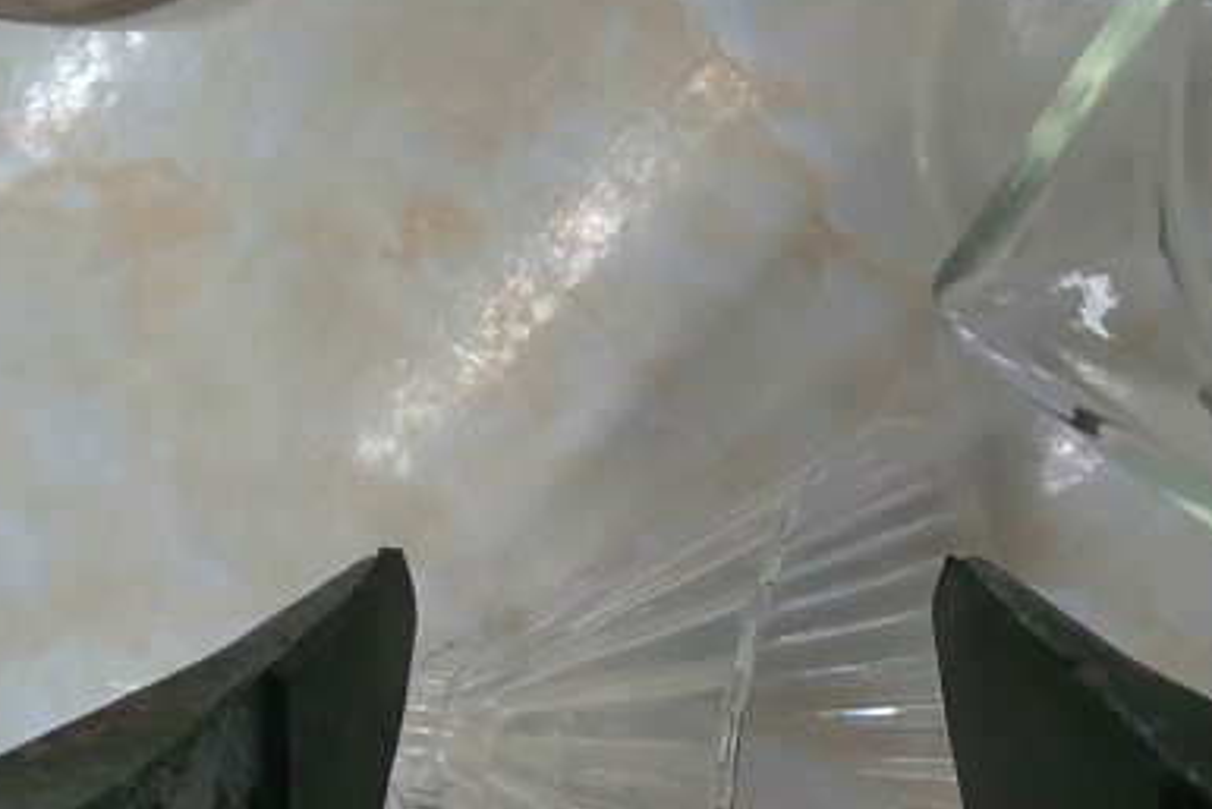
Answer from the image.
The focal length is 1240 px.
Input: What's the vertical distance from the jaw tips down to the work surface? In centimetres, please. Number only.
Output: 5.1
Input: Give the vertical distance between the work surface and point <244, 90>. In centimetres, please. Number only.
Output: 0.0
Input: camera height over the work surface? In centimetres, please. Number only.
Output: 19.1
